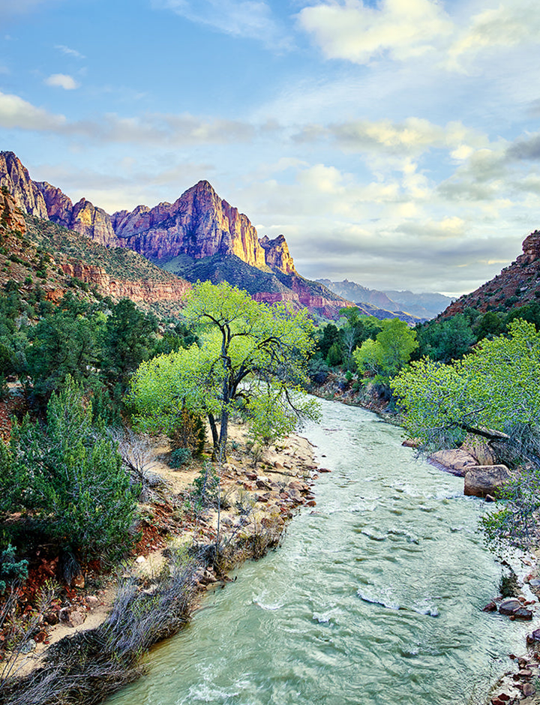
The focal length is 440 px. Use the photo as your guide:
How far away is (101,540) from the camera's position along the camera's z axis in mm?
11815

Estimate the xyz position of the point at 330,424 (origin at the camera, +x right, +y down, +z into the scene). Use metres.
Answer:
(5.27, 5.78, 40.43)

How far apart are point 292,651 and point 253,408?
9.10m

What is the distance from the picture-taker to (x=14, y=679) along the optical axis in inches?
341

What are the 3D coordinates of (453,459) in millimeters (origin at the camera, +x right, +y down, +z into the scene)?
(10622, 5774, 27029)

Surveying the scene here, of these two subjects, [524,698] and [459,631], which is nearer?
[524,698]

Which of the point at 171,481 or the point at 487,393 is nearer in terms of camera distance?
the point at 487,393

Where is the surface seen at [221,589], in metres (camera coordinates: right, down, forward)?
(-1.36, 6.30, 13.38)

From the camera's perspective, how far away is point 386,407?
161 ft

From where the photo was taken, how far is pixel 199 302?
1867cm

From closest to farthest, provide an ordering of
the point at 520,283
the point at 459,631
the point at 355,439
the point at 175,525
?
1. the point at 459,631
2. the point at 175,525
3. the point at 355,439
4. the point at 520,283

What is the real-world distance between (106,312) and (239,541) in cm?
4647

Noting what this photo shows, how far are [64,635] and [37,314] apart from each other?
35.7 meters

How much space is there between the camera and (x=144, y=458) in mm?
16626

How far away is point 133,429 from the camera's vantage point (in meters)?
22.1

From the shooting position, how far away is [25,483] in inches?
450

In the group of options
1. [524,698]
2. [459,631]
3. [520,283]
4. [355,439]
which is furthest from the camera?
[520,283]

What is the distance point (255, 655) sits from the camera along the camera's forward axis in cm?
1084

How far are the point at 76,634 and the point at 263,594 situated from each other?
16.0 feet

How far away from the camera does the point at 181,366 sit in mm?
19835

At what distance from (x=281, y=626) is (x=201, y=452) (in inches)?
439

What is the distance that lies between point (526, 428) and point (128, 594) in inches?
404

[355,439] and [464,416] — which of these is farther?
[355,439]
